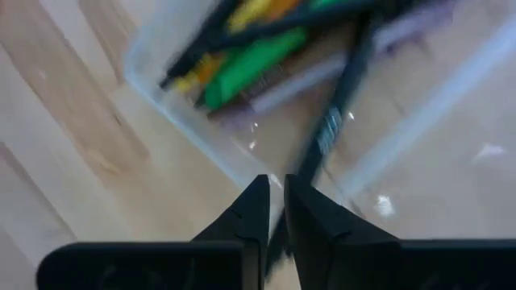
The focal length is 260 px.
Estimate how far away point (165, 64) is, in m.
0.172
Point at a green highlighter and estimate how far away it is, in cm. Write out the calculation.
Location: (266, 52)
Edges: (204, 99), (297, 28)
Span in pixels = sqrt((297 - 204)**2 + (99 - 28)**2) = 117 px
Actual span ~ 6.6 cm
Distance from the camera = focal length * actual span / span in pixels = 260 * 6.6 / 117 = 14.7 cm
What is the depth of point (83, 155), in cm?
18.7
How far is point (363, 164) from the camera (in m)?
0.166
